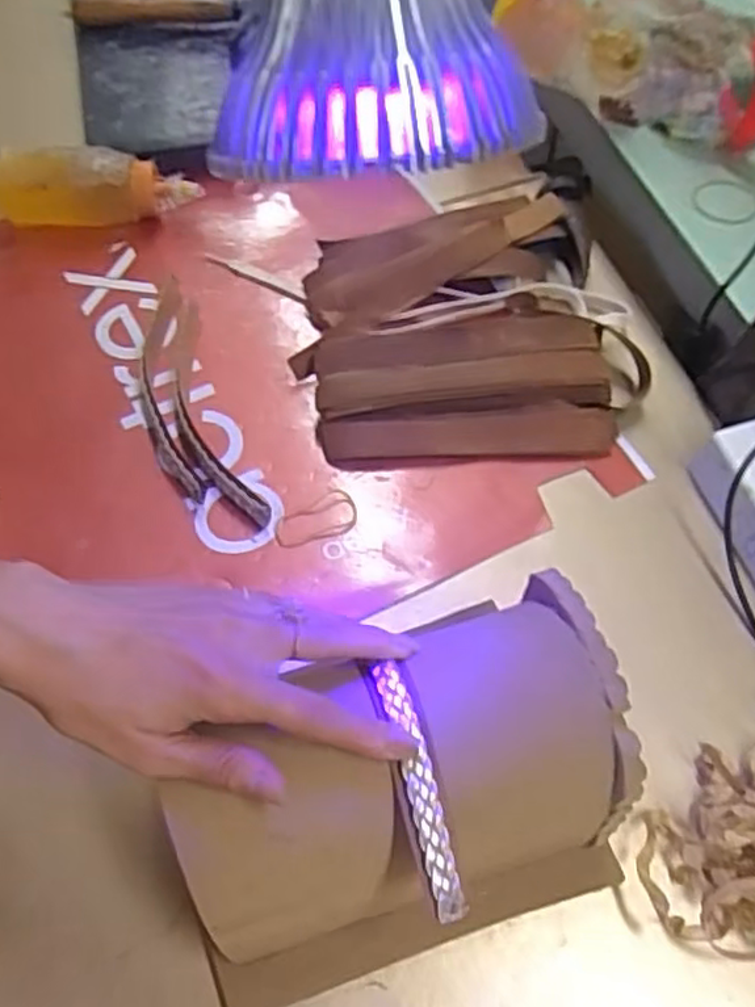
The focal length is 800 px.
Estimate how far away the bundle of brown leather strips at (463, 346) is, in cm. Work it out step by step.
Edges: (290, 369), (650, 369)
Physical size ≈ 23.7 cm
Size in pixels = 650 - 290 = 360 px
Distance from the camera = focal length * physical size / size in pixels = 800 * 23.7 / 360 = 52.7 cm
